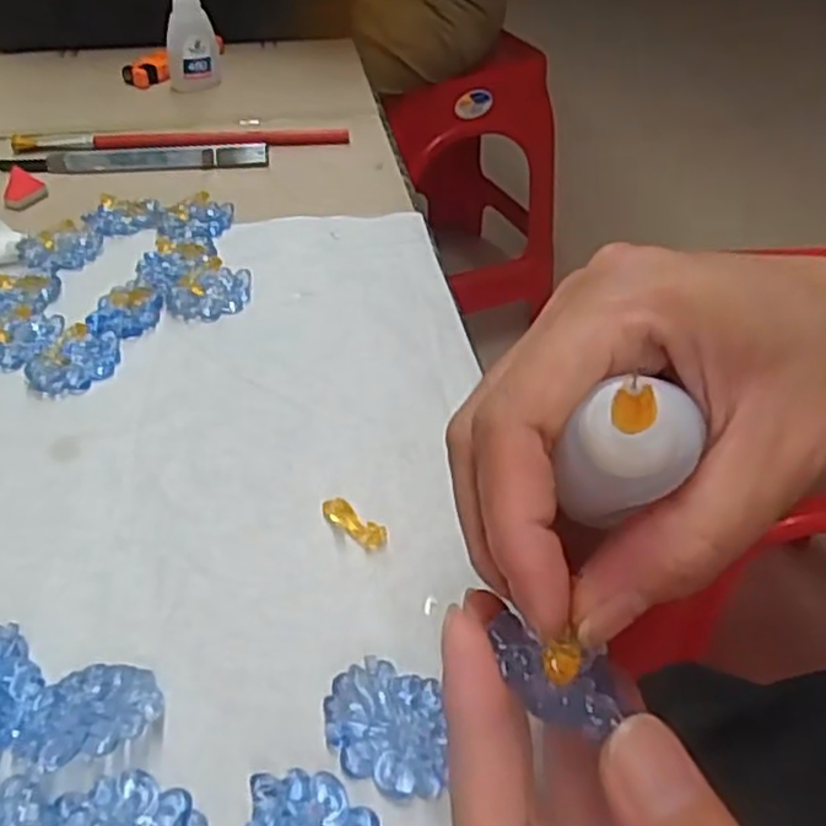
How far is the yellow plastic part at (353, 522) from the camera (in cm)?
26.4
